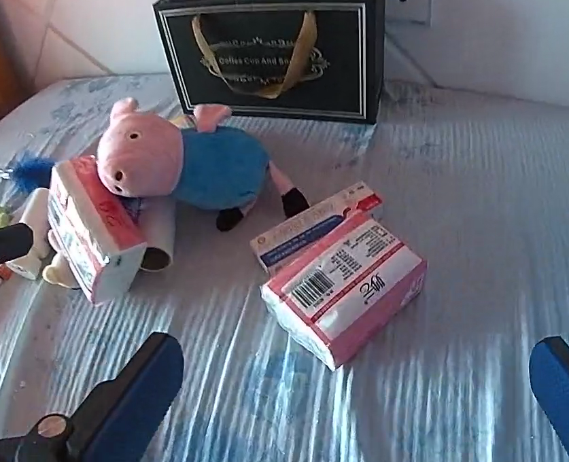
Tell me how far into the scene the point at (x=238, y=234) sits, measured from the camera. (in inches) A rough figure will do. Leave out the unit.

17

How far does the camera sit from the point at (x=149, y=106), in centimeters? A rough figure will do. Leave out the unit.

63

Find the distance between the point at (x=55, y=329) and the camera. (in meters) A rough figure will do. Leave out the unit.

0.40

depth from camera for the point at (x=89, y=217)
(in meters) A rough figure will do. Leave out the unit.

0.35

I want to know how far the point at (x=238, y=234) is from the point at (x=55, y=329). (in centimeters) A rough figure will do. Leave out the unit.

23

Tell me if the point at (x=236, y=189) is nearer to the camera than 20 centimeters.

no

